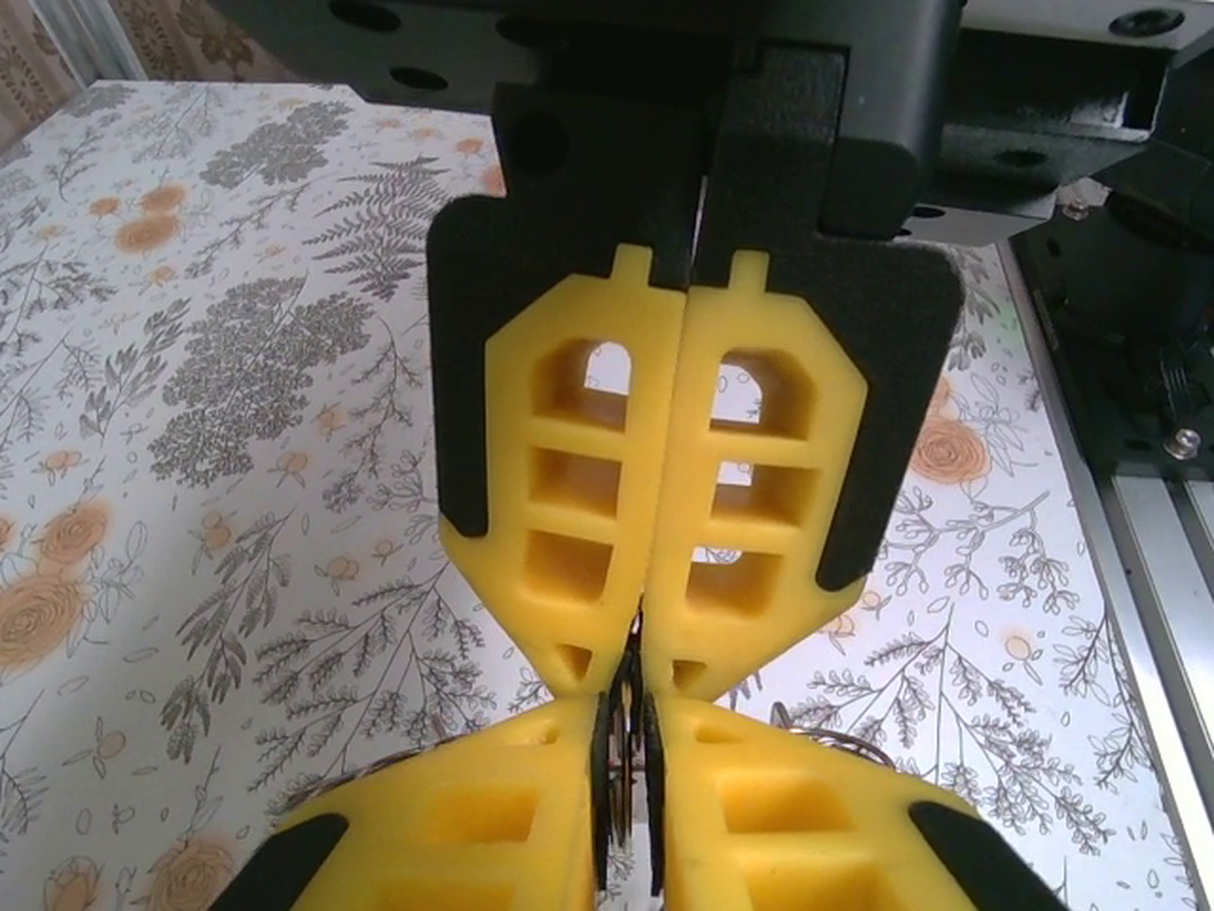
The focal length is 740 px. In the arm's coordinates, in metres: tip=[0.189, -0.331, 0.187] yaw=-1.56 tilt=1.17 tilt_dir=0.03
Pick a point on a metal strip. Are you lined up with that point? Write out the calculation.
Metal strip: at (1173, 767)
Spot straight below the gripper: (628, 732)
Gap right in the image ~ 0.176 m
Gap up in the image ~ 0.047 m (measured parallel to the ground, though from here the point appears below the landing spot)
Image right, in the arm's axes = (cos(yaw), sin(yaw)) = (cos(-1.56), sin(-1.56)) = (0.011, -1.000)
Image up, in the arm's axes = (-sin(yaw), cos(yaw)) = (1.000, 0.011)
Move = gap right * image right + gap up * image up = 0.176 * (0.011, -1.000) + 0.047 * (1.000, 0.011) = (0.049, -0.175) m
New position = tip + move = (0.189, -0.331) + (0.049, -0.175) = (0.238, -0.506) m
Length of the move = sqrt(0.049**2 + (-0.175)**2) = 0.182 m
Lined up (within 0.02 m)? 0.182 >= 0.02, so no
